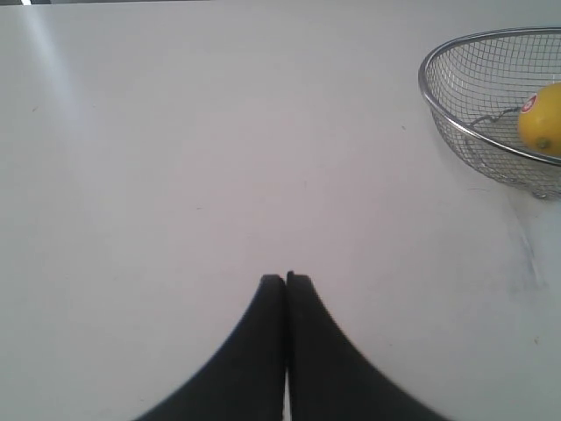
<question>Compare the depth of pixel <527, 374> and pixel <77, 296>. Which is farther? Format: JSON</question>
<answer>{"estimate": "pixel <77, 296>"}</answer>
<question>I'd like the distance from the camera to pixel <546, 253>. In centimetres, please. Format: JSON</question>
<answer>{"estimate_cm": 29.1}</answer>
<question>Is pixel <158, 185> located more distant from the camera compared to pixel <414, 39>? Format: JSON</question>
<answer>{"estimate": false}</answer>
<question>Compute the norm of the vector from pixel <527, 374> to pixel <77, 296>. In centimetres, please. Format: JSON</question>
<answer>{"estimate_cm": 25.4}</answer>
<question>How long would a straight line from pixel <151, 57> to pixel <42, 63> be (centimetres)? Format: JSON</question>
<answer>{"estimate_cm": 12.2}</answer>
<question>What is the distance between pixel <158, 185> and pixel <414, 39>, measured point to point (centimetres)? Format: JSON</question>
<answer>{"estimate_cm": 38.3}</answer>
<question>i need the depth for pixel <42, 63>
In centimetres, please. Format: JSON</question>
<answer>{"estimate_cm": 50.2}</answer>
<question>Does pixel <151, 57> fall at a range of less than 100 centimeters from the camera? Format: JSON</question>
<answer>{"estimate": true}</answer>
